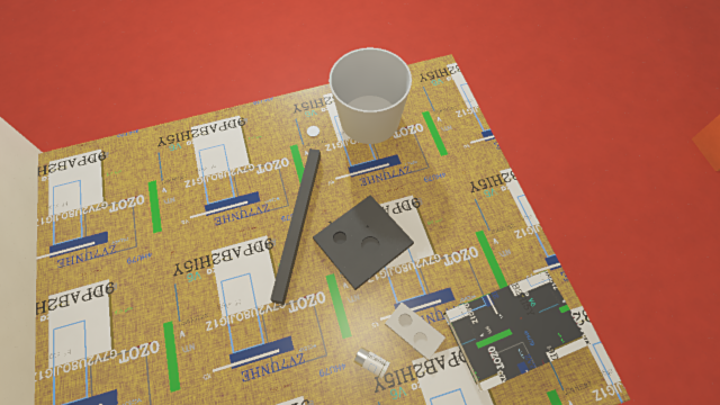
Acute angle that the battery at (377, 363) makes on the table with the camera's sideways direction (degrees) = 29
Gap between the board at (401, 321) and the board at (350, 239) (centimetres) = 6
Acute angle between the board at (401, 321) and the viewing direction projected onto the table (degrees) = 49
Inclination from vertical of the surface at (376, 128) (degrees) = 7
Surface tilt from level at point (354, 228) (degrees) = 0
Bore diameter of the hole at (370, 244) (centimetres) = 3
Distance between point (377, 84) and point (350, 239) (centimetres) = 33
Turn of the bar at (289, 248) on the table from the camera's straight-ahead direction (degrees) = 11
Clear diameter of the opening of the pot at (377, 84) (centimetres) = 14
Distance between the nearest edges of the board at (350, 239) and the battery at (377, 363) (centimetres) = 9
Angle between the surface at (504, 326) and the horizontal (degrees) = 0
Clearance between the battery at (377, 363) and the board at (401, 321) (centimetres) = 4
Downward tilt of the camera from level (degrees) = 64
